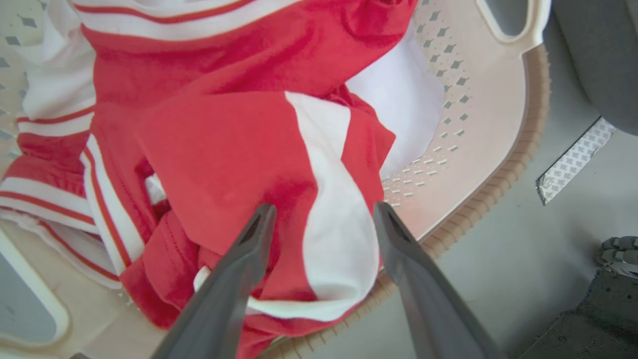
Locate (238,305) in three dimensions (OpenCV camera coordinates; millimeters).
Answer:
(-23, 33, 70)

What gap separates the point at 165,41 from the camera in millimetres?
126

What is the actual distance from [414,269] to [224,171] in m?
0.09

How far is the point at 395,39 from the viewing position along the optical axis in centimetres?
15.8

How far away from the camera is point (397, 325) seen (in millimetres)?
306

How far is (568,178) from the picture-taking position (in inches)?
13.90

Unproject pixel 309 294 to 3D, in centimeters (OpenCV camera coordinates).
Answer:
(-0.4, 4.3, 9.9)

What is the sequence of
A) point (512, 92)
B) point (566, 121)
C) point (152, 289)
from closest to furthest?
point (152, 289)
point (512, 92)
point (566, 121)

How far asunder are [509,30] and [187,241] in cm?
21.6

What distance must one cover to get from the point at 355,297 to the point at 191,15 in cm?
15.7

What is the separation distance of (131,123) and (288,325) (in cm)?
13.3

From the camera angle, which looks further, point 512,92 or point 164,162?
point 512,92

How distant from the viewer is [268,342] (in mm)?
117

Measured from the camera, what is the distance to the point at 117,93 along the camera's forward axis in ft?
0.45

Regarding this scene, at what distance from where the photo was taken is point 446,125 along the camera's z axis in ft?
0.65

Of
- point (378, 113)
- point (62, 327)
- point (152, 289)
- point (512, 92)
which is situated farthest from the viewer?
point (378, 113)

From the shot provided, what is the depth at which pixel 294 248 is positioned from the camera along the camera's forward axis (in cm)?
9.8

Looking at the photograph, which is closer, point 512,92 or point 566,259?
point 512,92

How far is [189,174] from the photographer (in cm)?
10.7

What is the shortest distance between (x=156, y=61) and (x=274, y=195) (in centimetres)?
10.7

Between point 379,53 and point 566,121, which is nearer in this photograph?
point 379,53

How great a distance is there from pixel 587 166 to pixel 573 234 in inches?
4.28

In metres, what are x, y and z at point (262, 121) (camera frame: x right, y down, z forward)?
(-0.025, -0.031, 0.110)
